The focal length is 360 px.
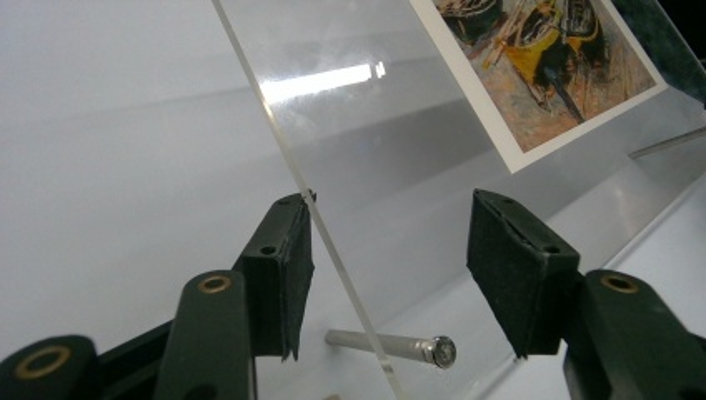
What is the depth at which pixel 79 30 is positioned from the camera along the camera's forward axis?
0.24m

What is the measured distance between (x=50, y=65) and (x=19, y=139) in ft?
0.21

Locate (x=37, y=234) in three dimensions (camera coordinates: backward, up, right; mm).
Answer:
(-147, -14, -129)

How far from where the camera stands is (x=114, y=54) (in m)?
0.23

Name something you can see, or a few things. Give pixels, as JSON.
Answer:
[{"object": "metal standoff pin", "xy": [392, 349]}]

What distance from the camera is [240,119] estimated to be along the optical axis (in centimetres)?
22.2

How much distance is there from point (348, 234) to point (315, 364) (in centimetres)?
6.3

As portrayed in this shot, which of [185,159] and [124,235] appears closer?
[124,235]

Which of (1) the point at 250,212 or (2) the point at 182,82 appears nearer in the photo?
(1) the point at 250,212

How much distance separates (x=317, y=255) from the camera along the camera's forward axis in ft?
0.57

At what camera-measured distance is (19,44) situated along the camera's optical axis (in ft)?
0.71

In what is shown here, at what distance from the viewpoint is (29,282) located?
13.5 centimetres

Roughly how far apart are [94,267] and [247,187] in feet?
0.24

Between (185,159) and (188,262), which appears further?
(185,159)

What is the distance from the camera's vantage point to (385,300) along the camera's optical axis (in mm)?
165

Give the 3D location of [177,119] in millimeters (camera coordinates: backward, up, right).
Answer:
(-209, 47, -101)

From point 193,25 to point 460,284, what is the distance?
26.8 cm

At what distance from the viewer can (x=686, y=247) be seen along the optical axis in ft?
0.82
